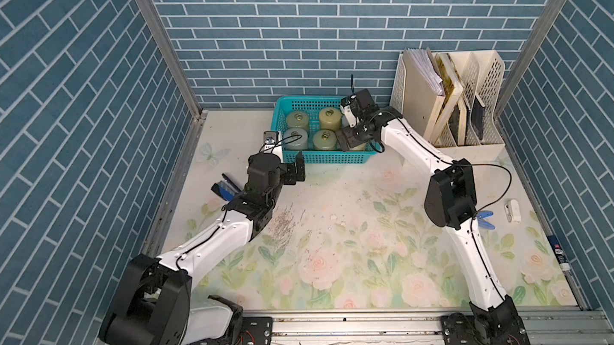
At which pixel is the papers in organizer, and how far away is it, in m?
(422, 60), 0.963 m
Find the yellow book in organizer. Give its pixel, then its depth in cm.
(448, 87), 94.4 cm
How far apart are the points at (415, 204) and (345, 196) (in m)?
0.220
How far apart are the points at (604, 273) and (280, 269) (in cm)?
81.7
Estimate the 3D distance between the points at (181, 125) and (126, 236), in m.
0.448
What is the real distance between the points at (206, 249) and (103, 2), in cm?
68.9
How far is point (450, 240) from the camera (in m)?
0.668
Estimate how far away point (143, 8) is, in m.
0.921
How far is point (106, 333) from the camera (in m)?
0.422
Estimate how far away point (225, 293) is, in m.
0.821
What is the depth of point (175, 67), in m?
1.089
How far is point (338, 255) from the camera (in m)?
0.881
